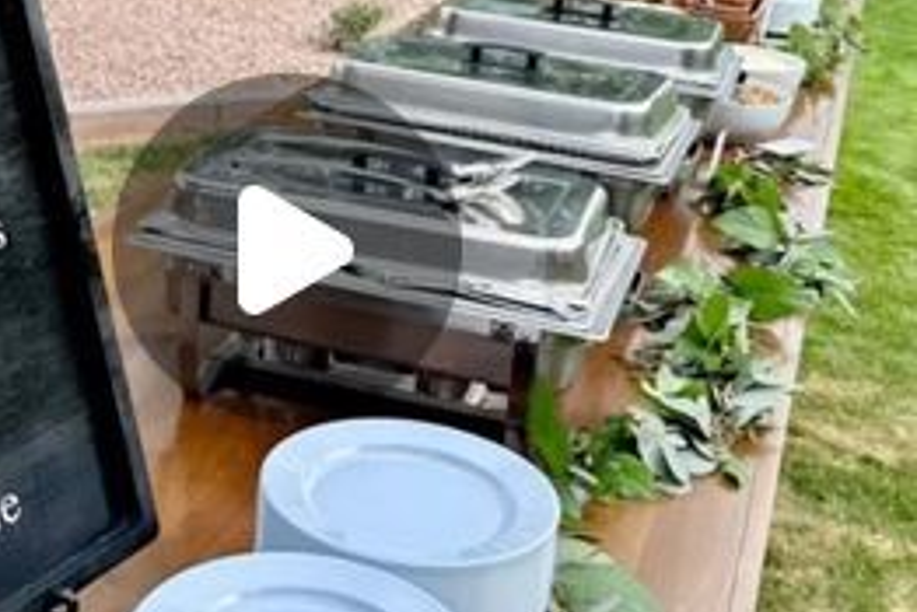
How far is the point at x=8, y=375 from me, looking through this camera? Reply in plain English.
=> Measured from the camera, the point at x=8, y=375 is 1.76 metres away.
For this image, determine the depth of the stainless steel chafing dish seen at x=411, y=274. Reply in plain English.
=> From the lens, the stainless steel chafing dish seen at x=411, y=274 is about 2.10 metres away.
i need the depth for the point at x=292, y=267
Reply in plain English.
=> The distance between the lens and the point at x=292, y=267 is 2.15 metres.
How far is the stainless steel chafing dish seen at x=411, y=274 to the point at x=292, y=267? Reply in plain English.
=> distance from the stainless steel chafing dish seen at x=411, y=274 to the point at x=292, y=267 is roughly 0.14 metres
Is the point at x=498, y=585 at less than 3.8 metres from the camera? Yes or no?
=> yes
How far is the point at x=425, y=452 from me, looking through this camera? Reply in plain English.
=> Seen from the camera, the point at x=425, y=452 lies at a depth of 1.90 metres.
